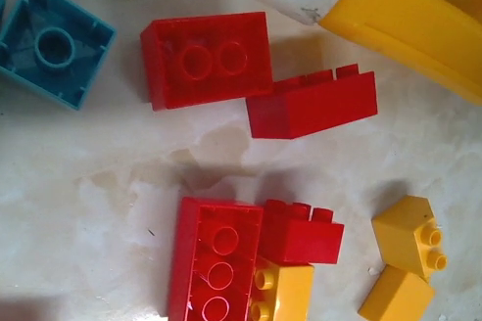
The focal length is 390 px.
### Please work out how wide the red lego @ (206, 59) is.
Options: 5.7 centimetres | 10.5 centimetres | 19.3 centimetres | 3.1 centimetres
3.1 centimetres

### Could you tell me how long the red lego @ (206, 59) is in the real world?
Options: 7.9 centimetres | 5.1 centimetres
5.1 centimetres

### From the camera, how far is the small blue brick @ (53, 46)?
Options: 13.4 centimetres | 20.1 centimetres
13.4 centimetres

